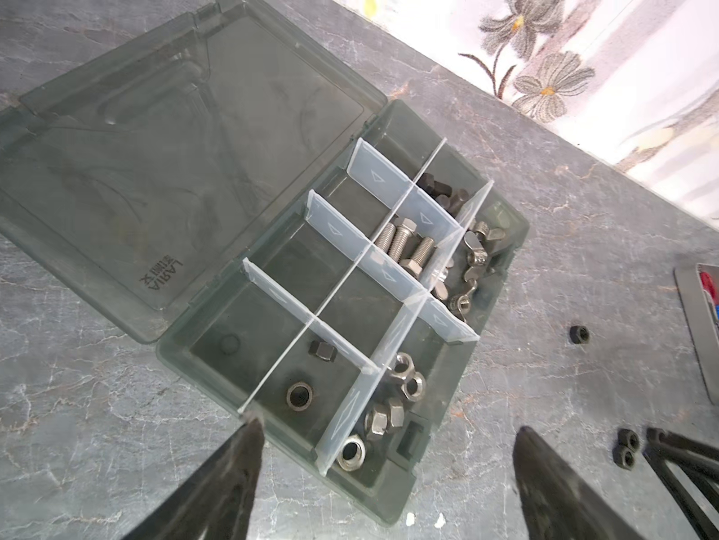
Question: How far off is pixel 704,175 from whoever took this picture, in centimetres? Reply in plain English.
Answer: Pixel 704,175 is at a depth of 47.6 cm.

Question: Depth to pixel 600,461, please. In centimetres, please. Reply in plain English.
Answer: The camera sees pixel 600,461 at a depth of 32.2 cm.

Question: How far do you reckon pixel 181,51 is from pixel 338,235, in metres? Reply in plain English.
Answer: Straight-line distance, pixel 181,51 to pixel 338,235: 0.229 m.

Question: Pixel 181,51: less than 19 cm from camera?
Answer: No.

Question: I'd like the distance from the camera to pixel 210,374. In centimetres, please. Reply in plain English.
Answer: From where the picture was taken, pixel 210,374 is about 24.4 cm away.

